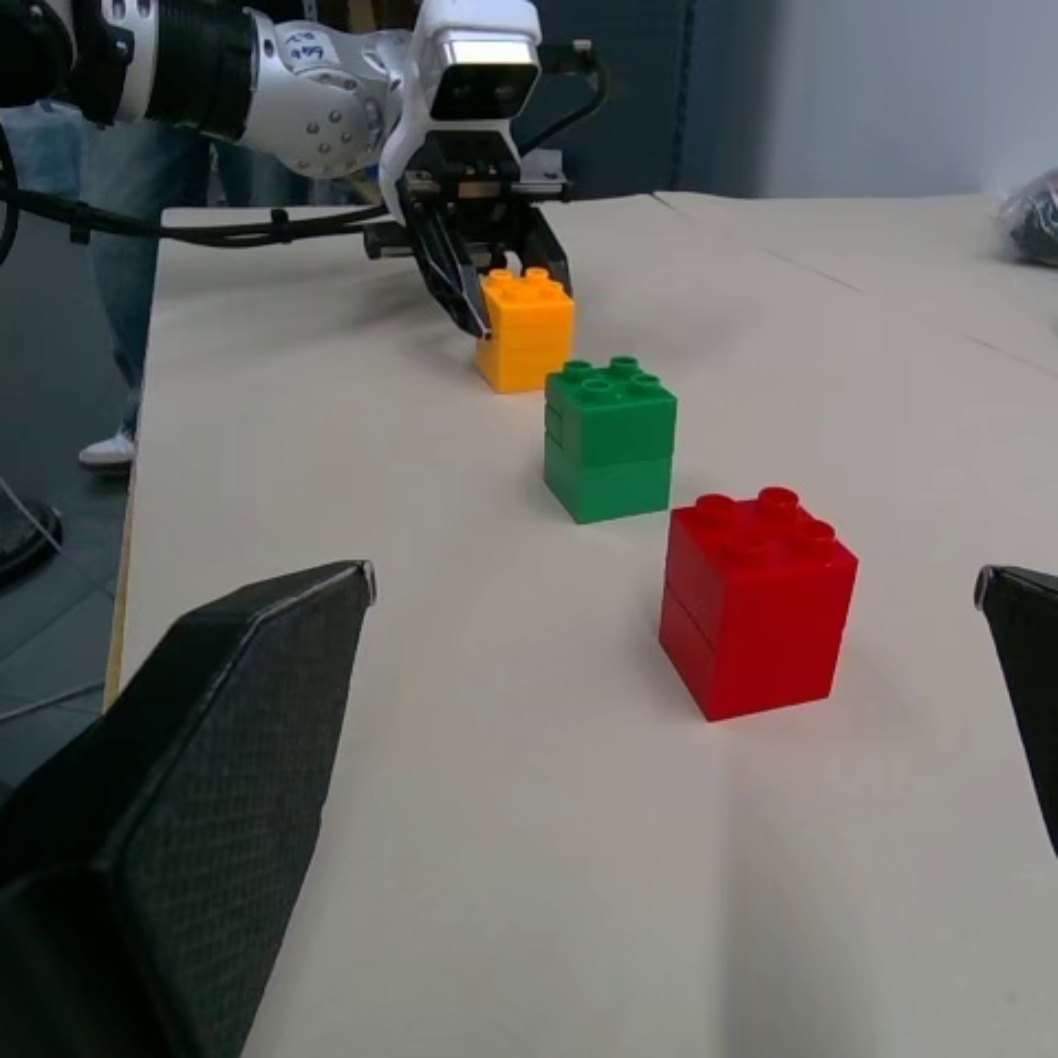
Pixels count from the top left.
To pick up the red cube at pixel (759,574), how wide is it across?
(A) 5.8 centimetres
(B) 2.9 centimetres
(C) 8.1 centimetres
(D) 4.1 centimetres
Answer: (D) 4.1 centimetres
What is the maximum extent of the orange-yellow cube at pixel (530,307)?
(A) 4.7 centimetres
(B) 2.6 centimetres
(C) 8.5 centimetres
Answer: (A) 4.7 centimetres
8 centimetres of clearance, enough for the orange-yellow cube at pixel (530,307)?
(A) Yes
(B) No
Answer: (A) Yes
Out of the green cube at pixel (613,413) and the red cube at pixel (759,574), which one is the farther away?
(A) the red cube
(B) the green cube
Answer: (B) the green cube
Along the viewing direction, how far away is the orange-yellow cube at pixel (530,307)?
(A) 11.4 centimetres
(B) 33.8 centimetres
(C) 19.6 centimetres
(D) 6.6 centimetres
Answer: (B) 33.8 centimetres
